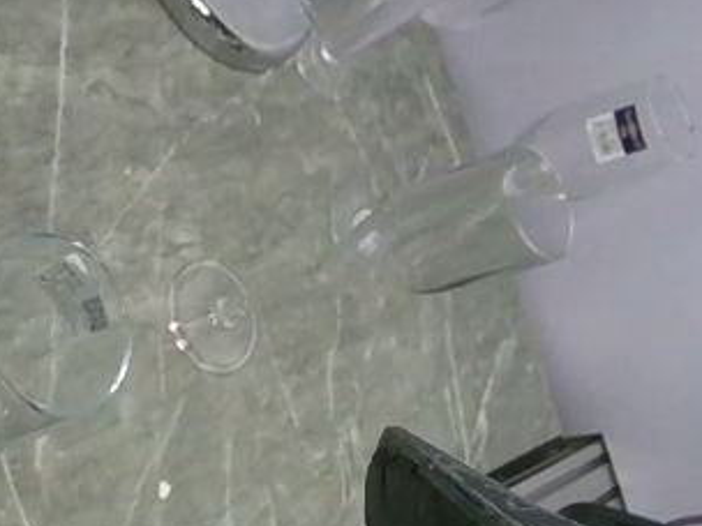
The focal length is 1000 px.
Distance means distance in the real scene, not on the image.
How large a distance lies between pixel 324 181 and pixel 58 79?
0.725 ft

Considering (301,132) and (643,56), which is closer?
(301,132)

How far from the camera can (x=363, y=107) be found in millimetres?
769

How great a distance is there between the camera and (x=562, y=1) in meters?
0.872

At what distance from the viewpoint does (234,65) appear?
0.666 metres

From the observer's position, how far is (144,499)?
511 millimetres

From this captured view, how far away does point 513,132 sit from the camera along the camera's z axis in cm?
90.2

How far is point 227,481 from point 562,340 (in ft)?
1.373

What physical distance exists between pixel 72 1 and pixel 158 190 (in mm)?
121

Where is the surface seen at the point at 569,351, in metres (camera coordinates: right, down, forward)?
(0.176, 0.076, 0.897)

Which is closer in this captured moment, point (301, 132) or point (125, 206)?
point (125, 206)

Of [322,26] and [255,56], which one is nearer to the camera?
[255,56]

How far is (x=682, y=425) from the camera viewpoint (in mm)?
855

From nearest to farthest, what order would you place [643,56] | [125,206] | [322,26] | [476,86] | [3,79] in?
[3,79]
[125,206]
[322,26]
[643,56]
[476,86]

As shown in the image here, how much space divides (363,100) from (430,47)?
0.124 meters

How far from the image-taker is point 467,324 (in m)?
0.799

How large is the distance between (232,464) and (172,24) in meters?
0.278

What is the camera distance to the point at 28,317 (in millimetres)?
477

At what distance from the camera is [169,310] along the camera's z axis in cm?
56.2

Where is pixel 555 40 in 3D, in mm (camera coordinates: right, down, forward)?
(157, -179, 878)

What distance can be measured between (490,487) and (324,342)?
1.780ft

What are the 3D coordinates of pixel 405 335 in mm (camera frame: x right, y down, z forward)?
(35, 52, 731)

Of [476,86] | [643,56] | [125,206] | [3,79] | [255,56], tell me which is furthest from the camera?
[476,86]
